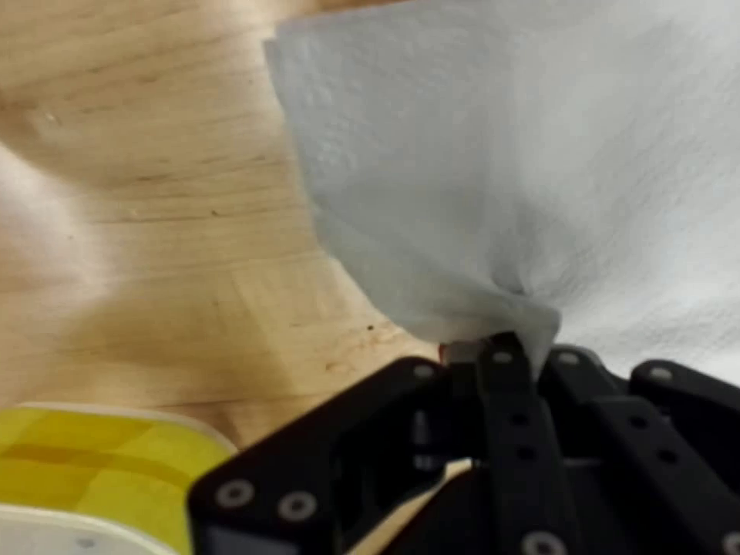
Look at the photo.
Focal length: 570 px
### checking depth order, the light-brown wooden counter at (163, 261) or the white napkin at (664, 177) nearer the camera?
the white napkin

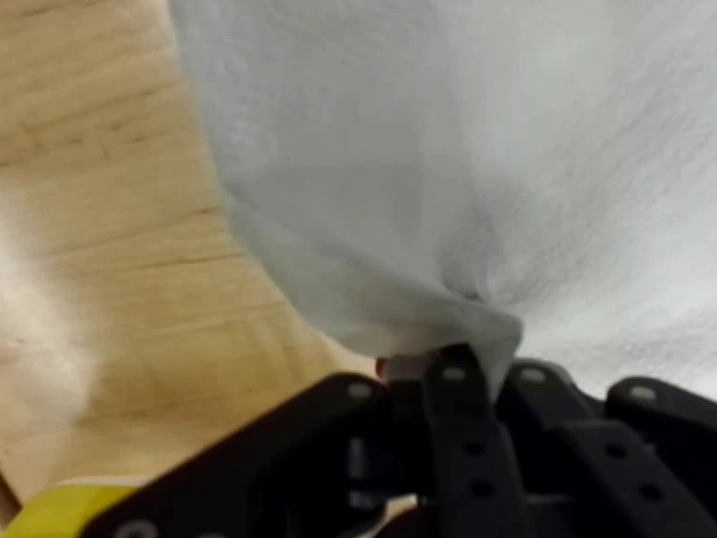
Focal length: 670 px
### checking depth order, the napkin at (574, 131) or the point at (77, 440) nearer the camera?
the napkin at (574, 131)

